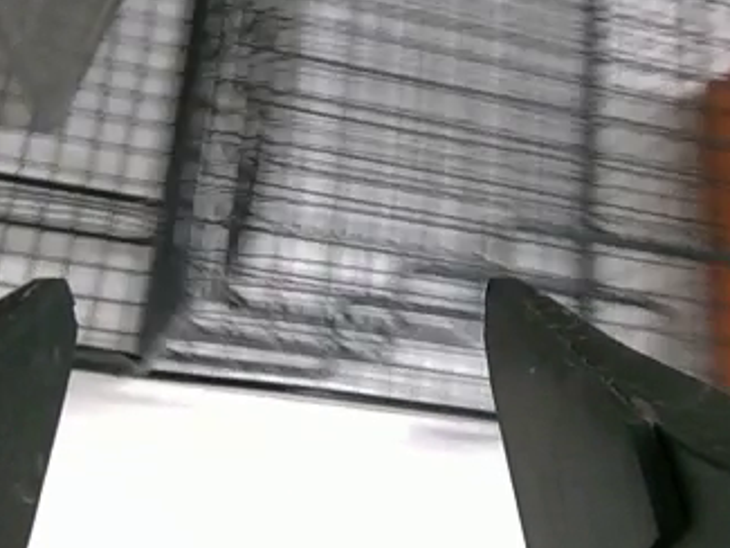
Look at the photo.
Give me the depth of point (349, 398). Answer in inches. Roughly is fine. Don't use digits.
Sixteen inches
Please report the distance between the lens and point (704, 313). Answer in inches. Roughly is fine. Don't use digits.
Eighteen inches
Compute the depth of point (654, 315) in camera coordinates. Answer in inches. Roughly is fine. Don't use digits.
Nineteen inches
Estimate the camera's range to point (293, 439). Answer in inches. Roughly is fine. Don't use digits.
Sixteen inches
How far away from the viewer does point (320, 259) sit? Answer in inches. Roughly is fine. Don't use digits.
Sixteen inches
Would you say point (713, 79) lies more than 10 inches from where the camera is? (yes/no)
Yes
